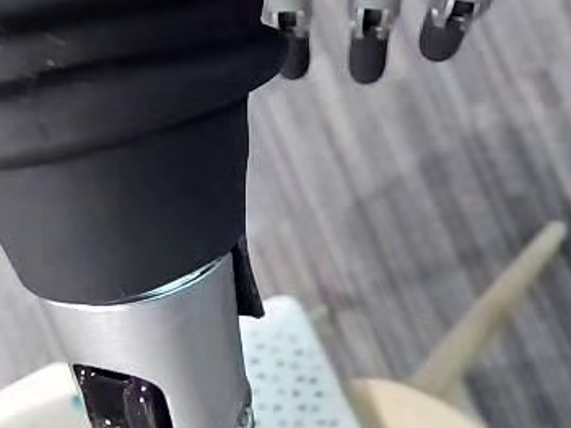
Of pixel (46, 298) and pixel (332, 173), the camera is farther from pixel (332, 173).
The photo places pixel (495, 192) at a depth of 62.7 cm.
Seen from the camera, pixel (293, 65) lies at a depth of 19.1 cm.
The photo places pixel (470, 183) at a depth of 64.5 cm.
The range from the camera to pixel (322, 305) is 84.5 cm.
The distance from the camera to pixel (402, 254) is 73.0 cm.
